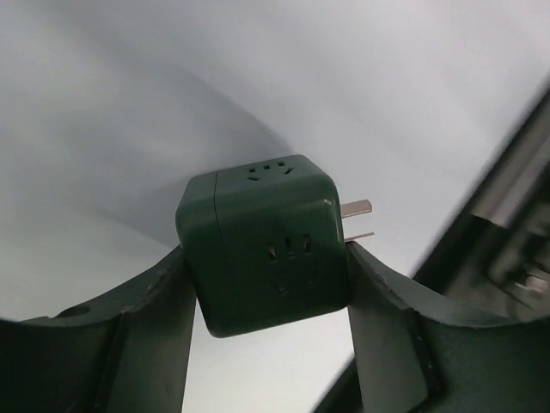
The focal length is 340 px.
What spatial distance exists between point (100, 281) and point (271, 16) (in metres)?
0.154

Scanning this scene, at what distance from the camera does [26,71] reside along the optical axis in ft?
0.447

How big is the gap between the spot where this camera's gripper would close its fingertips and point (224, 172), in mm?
42

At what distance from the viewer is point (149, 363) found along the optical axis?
0.277 feet

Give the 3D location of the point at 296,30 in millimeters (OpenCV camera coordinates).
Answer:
(9, -86, 160)

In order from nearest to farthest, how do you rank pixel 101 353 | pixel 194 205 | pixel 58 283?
pixel 101 353 → pixel 194 205 → pixel 58 283

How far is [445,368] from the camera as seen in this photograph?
0.198ft

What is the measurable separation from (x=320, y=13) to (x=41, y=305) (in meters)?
0.198

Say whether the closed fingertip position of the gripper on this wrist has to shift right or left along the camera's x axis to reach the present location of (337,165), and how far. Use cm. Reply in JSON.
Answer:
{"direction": "right", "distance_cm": 3.5}

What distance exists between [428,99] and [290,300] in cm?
14.3

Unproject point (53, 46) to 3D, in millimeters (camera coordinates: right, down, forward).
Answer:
(-92, -67, 136)

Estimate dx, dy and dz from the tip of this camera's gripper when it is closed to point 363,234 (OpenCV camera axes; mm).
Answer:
(54, -2, 55)

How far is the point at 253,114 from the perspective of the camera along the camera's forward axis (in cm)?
16.6

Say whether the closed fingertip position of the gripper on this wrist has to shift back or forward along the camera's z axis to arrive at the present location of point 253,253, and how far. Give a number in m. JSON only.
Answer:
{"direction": "back", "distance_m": 0.033}

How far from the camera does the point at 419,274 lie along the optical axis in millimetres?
230

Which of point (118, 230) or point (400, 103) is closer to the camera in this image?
point (118, 230)

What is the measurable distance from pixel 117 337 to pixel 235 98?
124mm

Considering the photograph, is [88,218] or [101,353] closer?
[101,353]

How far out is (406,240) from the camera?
0.707ft

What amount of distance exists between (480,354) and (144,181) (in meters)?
0.150

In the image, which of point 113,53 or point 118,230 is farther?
point 118,230

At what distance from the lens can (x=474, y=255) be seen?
0.230 m

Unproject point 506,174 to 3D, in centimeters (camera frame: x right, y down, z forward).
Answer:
(15.4, -2.4, 22.4)

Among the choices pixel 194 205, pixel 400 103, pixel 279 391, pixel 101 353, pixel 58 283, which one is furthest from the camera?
pixel 279 391

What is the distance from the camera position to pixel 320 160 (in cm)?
18.3

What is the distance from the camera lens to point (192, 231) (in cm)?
11.2
